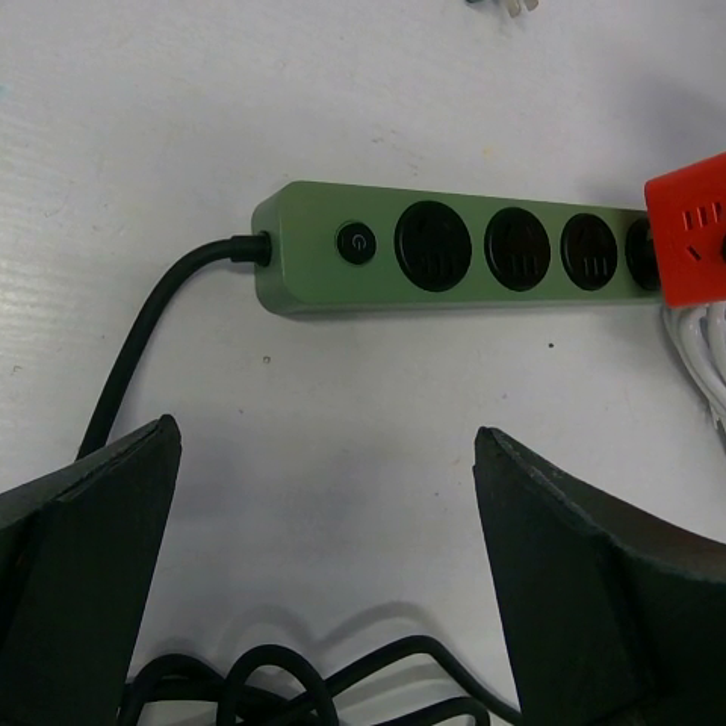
Question: How big is the gap between the gripper tips and the red cube-shaped socket block?
(A) 20 cm
(B) 13 cm
Answer: A

Question: does the green power strip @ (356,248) fall within 3.9 cm of gripper tips
(A) Yes
(B) No
Answer: B

